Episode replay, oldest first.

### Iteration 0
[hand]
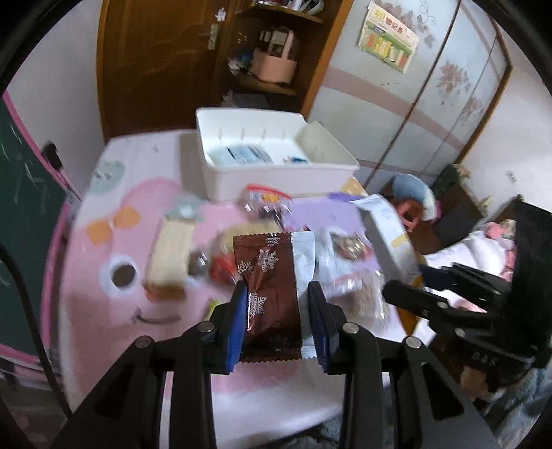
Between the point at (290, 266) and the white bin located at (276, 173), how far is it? The distance is about 25.6 cm.
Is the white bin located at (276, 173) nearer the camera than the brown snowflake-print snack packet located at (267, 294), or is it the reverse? Closer: the brown snowflake-print snack packet
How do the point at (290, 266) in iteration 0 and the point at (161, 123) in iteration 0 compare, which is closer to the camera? Should be the point at (290, 266) in iteration 0.

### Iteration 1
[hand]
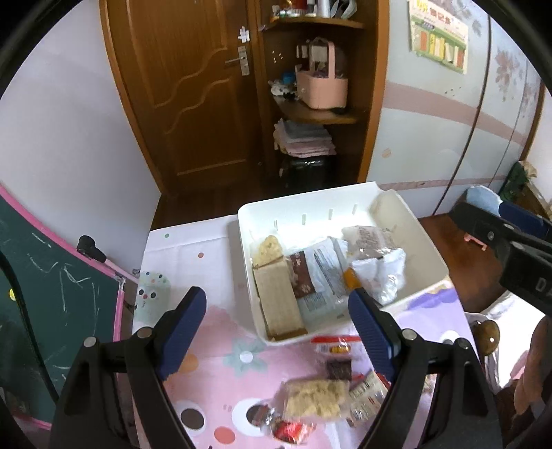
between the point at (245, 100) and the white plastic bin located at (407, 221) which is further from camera I think the point at (245, 100).
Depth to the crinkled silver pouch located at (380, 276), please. Its depth is about 27.7 cm.
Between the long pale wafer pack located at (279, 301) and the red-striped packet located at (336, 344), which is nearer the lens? I'd say the red-striped packet.
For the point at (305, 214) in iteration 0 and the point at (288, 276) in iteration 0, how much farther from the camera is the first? I'd say 28.5 cm.
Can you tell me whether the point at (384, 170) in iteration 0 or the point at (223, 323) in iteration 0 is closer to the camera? The point at (223, 323) in iteration 0 is nearer.
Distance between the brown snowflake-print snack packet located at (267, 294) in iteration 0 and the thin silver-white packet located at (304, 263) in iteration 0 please Just about 2.8 cm.
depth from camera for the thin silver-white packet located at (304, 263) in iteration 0 Looks like 12.4 cm.
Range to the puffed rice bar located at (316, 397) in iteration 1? Roughly 21.8 cm from the viewpoint.
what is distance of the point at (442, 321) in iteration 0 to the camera Estimated at 9.2 cm.
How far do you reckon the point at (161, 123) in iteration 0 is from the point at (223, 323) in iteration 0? Somewhere around 166.9 cm.
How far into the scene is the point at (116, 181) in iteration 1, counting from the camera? Estimated at 91.7 cm.
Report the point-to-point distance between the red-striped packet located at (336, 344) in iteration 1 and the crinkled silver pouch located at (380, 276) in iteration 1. About 11.5 cm, straight-line.
